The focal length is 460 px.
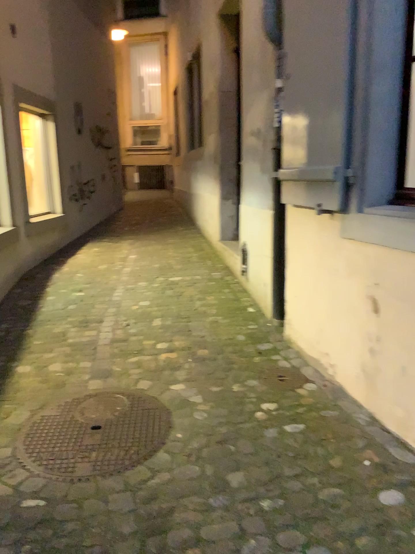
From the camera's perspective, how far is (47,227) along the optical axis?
4895 millimetres

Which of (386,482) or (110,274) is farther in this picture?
(110,274)

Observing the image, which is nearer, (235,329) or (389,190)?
(389,190)

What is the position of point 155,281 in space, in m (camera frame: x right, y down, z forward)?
(-0.47, 0.10, 4.25)

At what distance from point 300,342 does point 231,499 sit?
4.33 ft

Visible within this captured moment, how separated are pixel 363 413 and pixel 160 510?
3.56 ft

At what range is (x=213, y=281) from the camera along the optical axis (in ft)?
13.8

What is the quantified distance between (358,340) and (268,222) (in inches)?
60.9

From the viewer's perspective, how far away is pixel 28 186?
14.7ft

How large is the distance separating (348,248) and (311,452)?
982 millimetres

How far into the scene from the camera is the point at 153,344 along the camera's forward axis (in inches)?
120

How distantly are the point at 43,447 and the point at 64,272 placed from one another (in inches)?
106

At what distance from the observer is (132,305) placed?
3.70 meters

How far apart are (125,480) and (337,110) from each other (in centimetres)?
188

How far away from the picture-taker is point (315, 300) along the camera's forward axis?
264 cm

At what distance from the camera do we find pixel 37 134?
4.55 metres

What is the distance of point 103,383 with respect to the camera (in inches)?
101

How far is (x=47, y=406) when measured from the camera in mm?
2350

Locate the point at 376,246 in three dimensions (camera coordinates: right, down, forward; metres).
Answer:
(0.77, -0.11, 2.10)

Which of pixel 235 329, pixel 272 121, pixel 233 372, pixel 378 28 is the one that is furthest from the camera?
pixel 272 121

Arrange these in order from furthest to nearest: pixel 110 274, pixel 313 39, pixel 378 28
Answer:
pixel 110 274, pixel 313 39, pixel 378 28

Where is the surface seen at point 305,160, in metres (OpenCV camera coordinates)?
(0.53, -0.60, 2.50)

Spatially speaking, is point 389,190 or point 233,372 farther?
point 233,372
